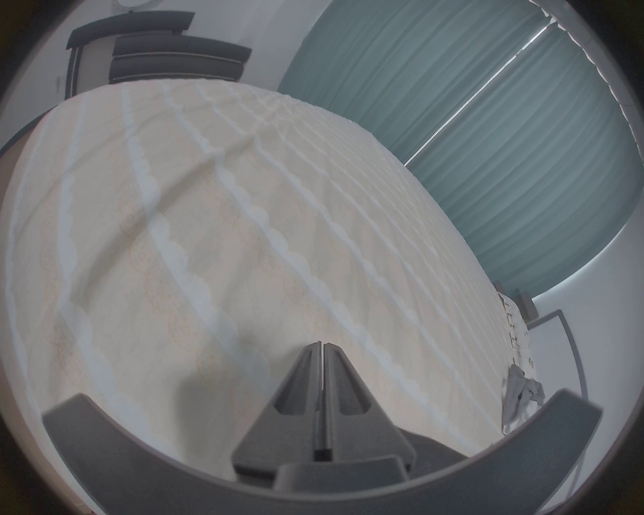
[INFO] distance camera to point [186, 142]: 0.144 m
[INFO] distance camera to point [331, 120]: 0.567 m
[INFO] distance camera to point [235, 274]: 0.114 m
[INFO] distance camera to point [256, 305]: 0.112 m
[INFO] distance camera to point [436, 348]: 0.196 m
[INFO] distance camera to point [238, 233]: 0.131 m
